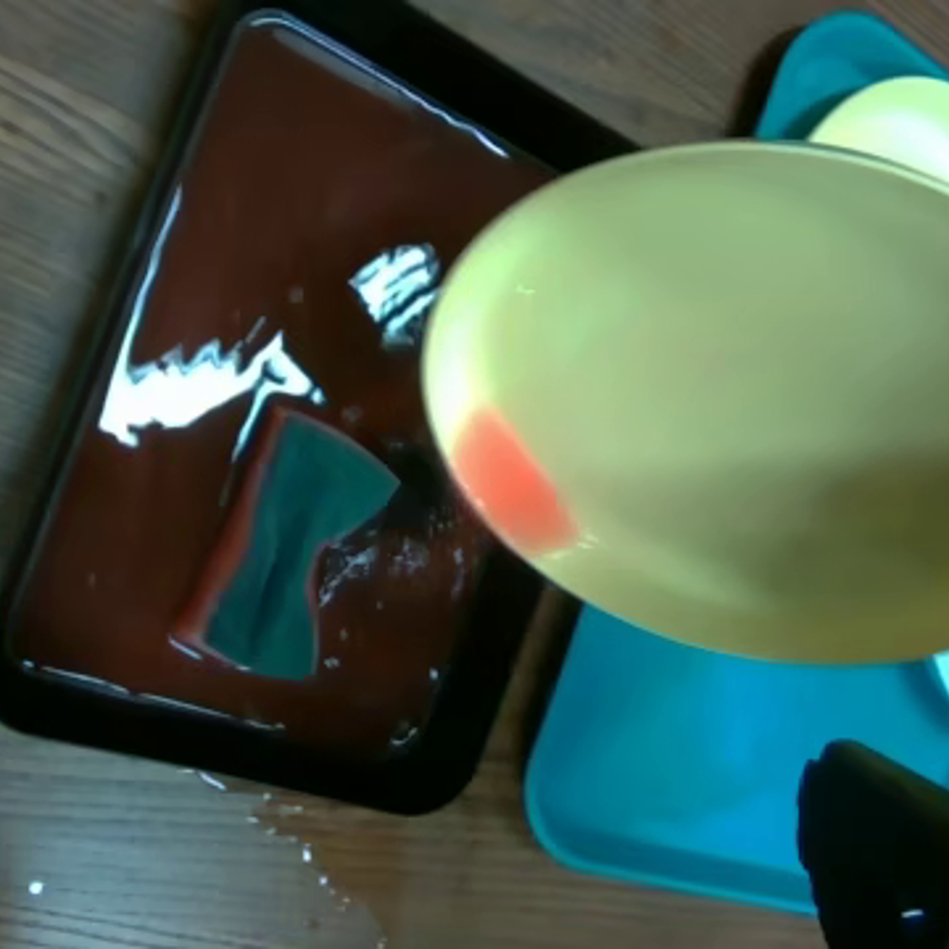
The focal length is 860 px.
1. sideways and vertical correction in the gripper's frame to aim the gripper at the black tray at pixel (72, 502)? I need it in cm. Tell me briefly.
The gripper should go 11.2 cm left and 6.9 cm down.
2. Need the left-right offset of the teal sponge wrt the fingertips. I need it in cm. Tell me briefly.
I'd say 3.9 cm left.
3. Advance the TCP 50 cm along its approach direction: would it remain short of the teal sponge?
No
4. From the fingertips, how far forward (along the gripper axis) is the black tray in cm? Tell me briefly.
Estimated 19.6 cm.
